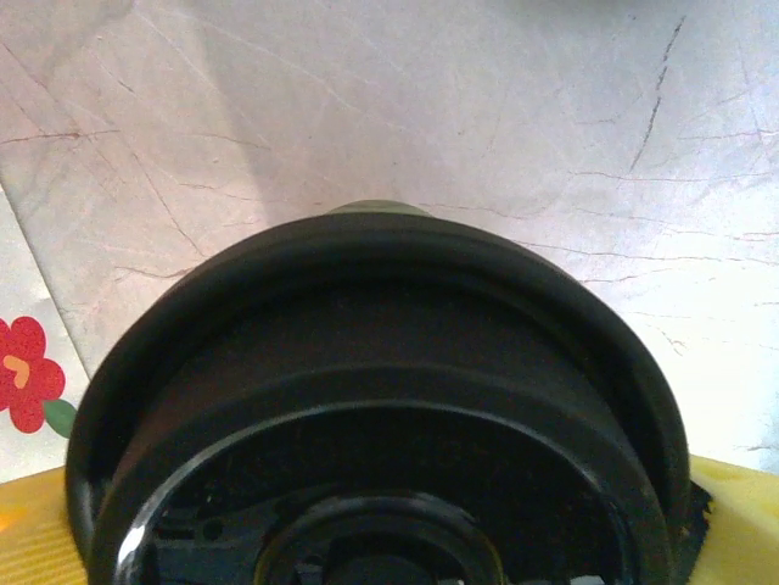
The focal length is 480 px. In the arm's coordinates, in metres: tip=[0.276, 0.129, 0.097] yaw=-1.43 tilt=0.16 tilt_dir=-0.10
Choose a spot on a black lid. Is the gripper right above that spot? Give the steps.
Black lid: at (366, 404)
Where the gripper would land: (380, 318)
Gap right in the image: about -0.004 m
Gap up in the image: about 0.037 m, ignoring height (the point only appears below the landing spot because of the viewpoint)
Image right, in the arm's axes = (cos(yaw), sin(yaw)) = (cos(-1.43), sin(-1.43)) = (0.140, -0.990)
Image up, in the arm's axes = (-sin(yaw), cos(yaw)) = (0.990, 0.140)
Move = gap right * image right + gap up * image up = -0.004 * (0.140, -0.990) + 0.037 * (0.990, 0.140) = (0.036, 0.009) m
Goal = tip + move = (0.276, 0.129) + (0.036, 0.009) = (0.312, 0.138) m
Distance to move = sqrt(0.036^2 + 0.009^2) = 0.037 m
Lined up (within 0.02 m)? 0.037 >= 0.02, so no
